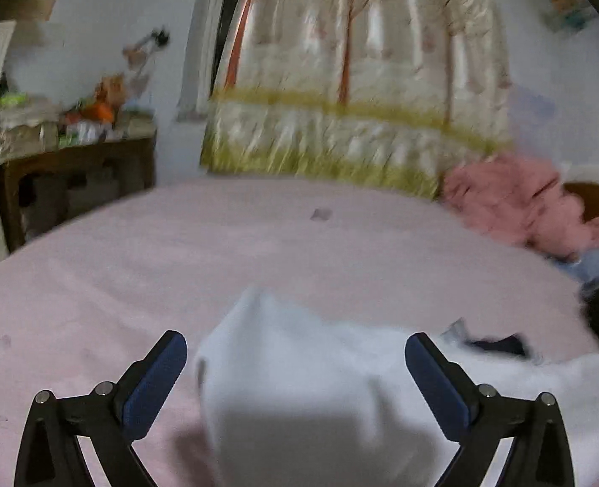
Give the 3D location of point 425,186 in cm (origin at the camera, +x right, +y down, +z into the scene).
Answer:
(58.7, -26.9, 109.0)

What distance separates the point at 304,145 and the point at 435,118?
0.63 metres

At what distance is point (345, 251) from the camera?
49.3 centimetres

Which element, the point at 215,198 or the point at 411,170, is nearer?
the point at 215,198

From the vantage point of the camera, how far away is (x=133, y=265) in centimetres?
35.8

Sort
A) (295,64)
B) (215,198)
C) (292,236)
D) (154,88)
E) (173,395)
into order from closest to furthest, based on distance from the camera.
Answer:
(173,395)
(292,236)
(215,198)
(295,64)
(154,88)

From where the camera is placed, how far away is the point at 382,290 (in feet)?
1.23

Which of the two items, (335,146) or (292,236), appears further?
(335,146)

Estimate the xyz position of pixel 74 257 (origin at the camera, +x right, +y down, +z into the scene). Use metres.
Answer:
(-0.422, 0.019, 0.352)

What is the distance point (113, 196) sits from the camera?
1243mm

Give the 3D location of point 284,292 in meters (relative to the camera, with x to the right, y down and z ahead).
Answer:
(-0.020, 0.065, 0.347)

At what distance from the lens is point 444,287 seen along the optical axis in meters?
0.40

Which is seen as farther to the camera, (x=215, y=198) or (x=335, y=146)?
(x=335, y=146)

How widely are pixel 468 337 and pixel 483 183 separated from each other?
0.90 m

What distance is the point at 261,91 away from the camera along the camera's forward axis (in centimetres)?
102.0

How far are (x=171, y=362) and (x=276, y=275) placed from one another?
29.9 centimetres

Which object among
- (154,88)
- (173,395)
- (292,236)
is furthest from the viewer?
(154,88)

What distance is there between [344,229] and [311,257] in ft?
0.60

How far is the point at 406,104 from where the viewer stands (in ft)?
3.17

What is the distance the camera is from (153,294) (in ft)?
0.99

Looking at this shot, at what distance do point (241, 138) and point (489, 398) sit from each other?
47.49 inches

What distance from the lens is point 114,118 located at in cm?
103.0

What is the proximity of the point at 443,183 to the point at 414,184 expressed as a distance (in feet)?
0.48
